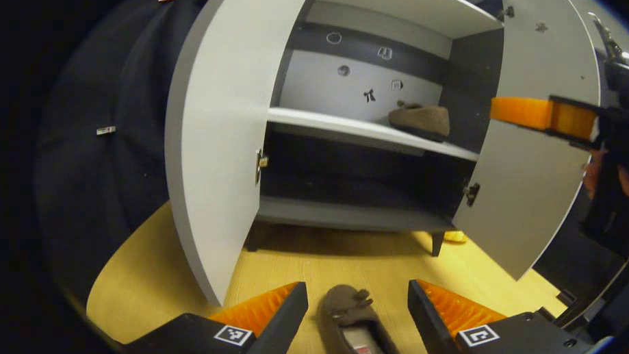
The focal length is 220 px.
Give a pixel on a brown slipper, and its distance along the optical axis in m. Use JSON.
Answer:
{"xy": [356, 339], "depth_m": 0.227}

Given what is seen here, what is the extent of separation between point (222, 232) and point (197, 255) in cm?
6.1

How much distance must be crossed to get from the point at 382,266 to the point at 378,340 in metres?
0.224

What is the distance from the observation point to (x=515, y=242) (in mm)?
247

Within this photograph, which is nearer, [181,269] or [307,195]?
[181,269]

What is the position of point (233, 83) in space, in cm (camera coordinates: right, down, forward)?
(-8.0, -9.7, 17.8)

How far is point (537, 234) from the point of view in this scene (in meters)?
0.205

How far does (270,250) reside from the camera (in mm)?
449

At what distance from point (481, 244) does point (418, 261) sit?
168 millimetres

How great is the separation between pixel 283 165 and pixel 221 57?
0.504 metres

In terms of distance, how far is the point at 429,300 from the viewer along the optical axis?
9.5 cm

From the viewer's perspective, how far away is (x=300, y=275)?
1.277ft

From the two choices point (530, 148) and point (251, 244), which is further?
point (251, 244)

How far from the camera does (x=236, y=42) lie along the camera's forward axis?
145mm

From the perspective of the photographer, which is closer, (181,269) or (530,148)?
(530,148)

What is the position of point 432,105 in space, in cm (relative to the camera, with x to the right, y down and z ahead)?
(37.0, -27.3, 60.0)

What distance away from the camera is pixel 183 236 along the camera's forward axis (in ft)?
0.513

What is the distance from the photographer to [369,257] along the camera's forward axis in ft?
1.519

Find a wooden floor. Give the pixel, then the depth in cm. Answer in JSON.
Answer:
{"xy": [304, 261], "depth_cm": 43.1}
